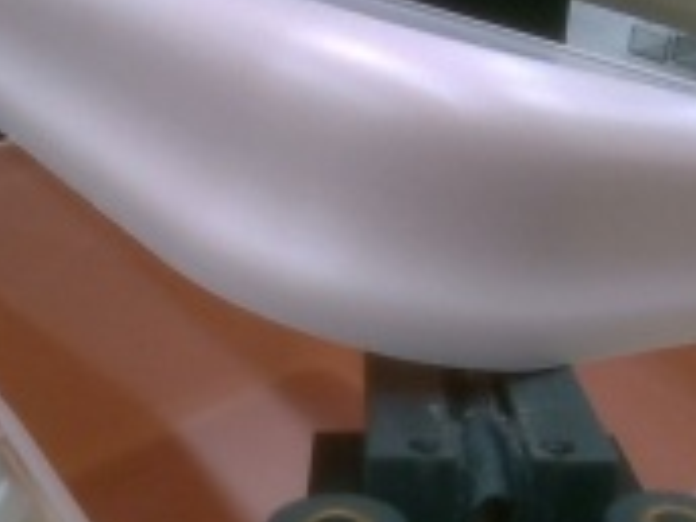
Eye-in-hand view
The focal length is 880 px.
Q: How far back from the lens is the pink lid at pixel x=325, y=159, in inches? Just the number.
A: 3.2
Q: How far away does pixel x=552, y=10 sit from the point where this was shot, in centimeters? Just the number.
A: 145.1
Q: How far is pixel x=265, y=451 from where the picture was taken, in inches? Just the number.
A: 13.0
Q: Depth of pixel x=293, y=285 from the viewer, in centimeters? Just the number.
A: 8.3
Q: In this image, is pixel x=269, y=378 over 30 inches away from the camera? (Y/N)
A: N.
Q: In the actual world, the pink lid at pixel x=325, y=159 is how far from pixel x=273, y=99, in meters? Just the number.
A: 0.009
